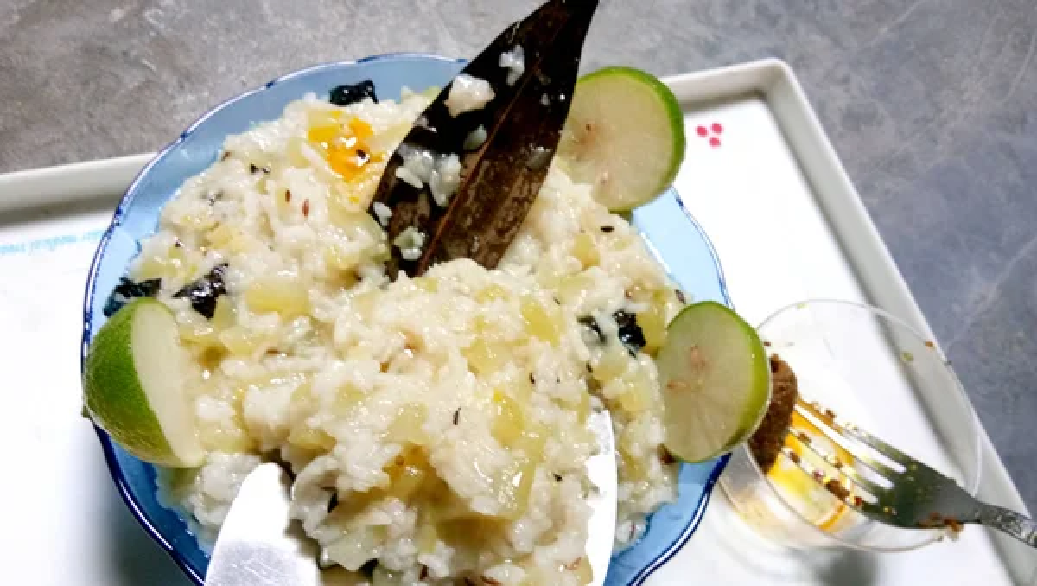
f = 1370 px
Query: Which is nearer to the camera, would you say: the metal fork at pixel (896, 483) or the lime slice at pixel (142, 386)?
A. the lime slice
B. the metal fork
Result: A
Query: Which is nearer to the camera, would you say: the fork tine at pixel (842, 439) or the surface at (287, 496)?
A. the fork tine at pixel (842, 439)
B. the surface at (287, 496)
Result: B
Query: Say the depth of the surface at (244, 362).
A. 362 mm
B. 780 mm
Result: A
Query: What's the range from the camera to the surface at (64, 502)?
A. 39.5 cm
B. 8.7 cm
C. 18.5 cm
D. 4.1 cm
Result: A
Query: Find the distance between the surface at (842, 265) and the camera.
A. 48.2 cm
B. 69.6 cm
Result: A
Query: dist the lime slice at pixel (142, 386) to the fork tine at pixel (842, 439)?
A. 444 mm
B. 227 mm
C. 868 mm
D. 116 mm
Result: B
